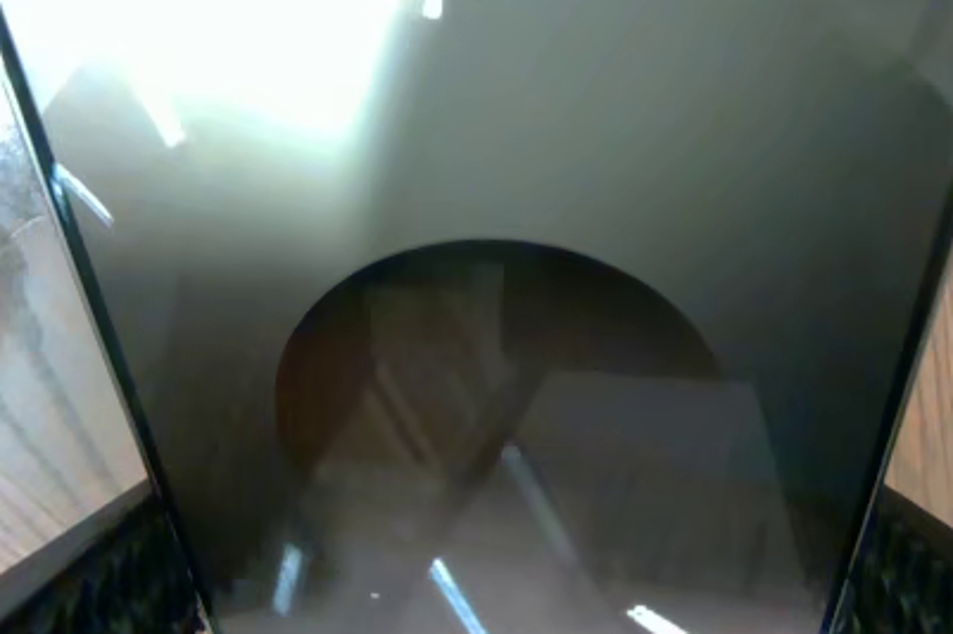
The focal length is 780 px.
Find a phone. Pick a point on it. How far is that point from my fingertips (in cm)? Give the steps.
Where the fingertips would meet: pixel (522, 521), depth ~ 9.5 cm
Phone: pixel (505, 141), depth ~ 6.5 cm
Forward = object depth - fingertip depth = 6.5 - 9.5 = -3.0 cm
Right of the fingertips ~ -0.1 cm
Down from the fingertips ~ -4.3 cm
Total distance = sqrt(forward**2 + right**2 + down**2) = sqrt((-3.0)**2 + (-0.1)**2 + (-4.3)**2) = 5.2 cm
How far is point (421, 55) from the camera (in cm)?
6.2
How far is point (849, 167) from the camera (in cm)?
6.5
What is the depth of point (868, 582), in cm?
8.9
